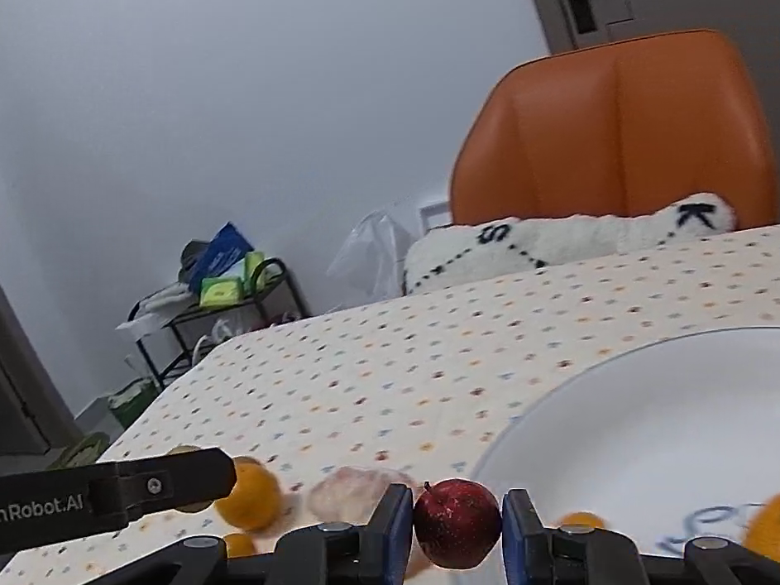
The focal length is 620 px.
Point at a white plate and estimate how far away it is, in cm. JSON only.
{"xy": [671, 439], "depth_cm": 27.0}
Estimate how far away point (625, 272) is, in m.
0.470
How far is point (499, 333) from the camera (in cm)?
44.6
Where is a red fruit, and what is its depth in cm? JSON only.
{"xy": [454, 517], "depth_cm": 12.8}
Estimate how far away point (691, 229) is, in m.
0.638
